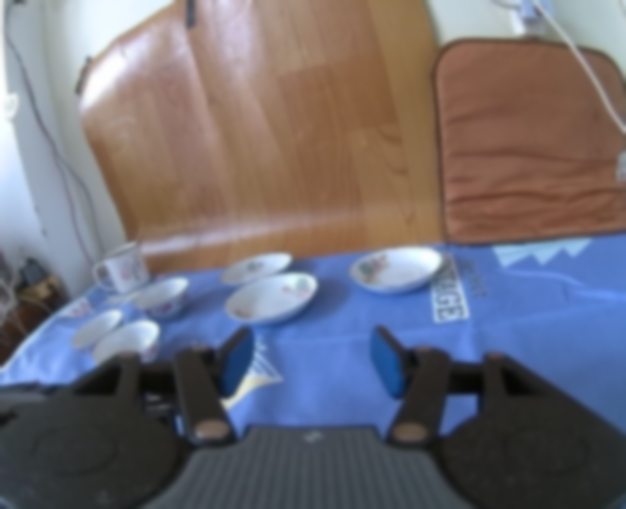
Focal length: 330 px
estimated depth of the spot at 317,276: 476 mm
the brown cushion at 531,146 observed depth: 424 mm
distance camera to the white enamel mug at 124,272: 598 mm
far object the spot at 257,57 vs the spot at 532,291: The spot at 257,57
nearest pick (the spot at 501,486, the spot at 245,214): The spot at 501,486
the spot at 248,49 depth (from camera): 494 mm
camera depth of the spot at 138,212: 714 mm
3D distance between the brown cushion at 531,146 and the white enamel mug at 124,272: 768 mm
